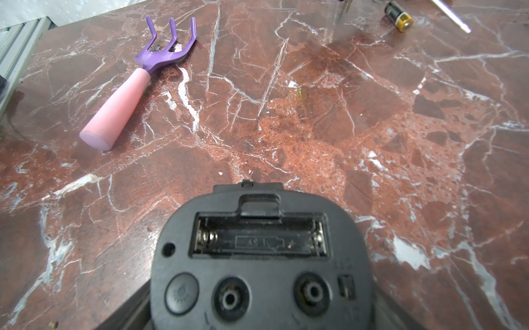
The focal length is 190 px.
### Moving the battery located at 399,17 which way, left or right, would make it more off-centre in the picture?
Right

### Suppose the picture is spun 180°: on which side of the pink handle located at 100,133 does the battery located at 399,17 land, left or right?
Left

